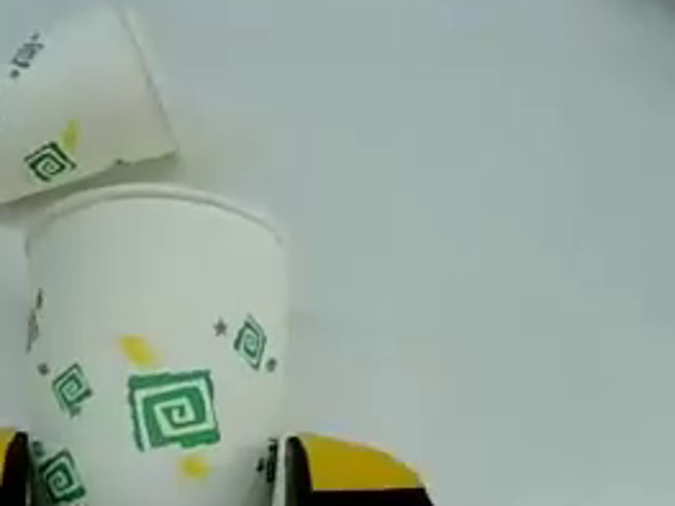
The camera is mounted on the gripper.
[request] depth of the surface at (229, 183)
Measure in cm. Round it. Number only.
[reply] 21
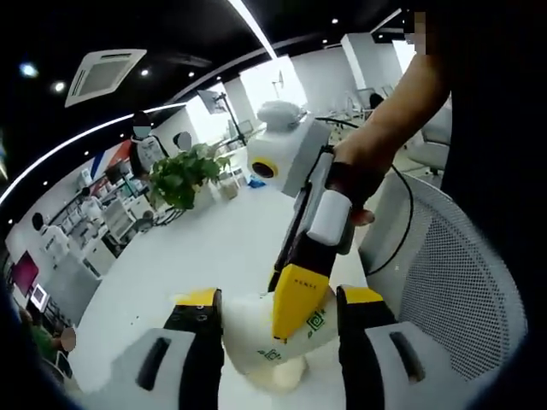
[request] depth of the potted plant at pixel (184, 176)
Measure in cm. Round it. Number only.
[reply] 64
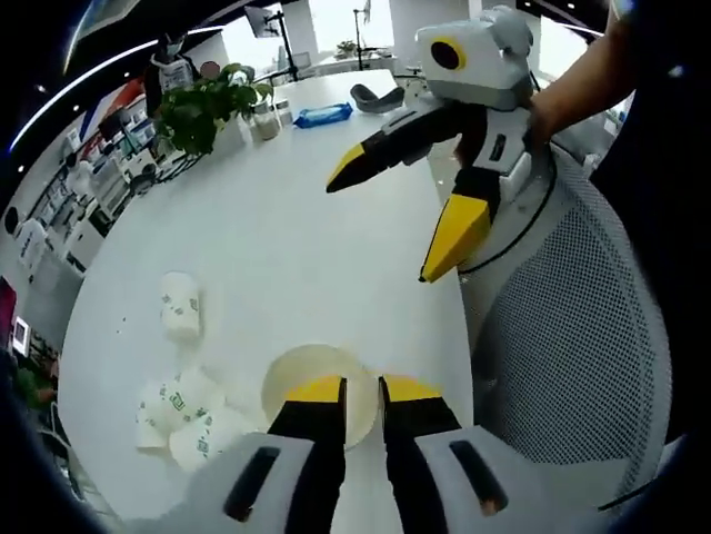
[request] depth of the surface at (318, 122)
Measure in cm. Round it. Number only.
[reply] 59
